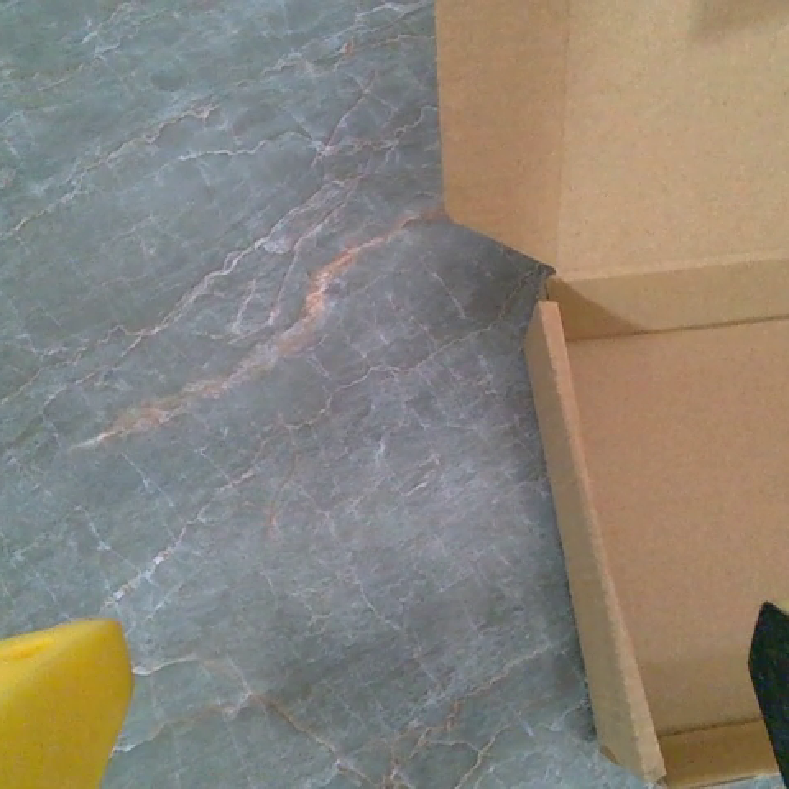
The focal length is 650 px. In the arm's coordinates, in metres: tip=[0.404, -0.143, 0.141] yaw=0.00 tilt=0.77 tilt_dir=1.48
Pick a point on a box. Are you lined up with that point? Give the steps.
Box: at (730, 173)
Spot straight below the gripper: (407, 620)
Error right in the image ≈ 0.097 m
Error up in the image ≈ 0.130 m
Image right, in the arm's axes = (cos(yaw), sin(yaw)) = (cos(0.00), sin(0.00)) = (1.000, 0.000)
Image up, in the arm's axes = (-sin(yaw), cos(yaw)) = (0.000, 1.000)
Move = error right × image right + error up × image up = 0.097 × (1.000, 0.000) + 0.130 × (0.000, 1.000) = (0.097, 0.130) m
Target = tip + move = (0.404, -0.143) + (0.097, 0.130) = (0.501, -0.013) m
Distance to move = √(0.097² + 0.130²) = 0.162 m
Lined up (within 0.02 m)? 0.162 ≥ 0.02, so no
